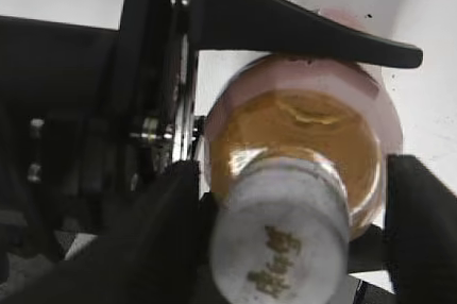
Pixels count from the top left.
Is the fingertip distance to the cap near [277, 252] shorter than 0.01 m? Nope
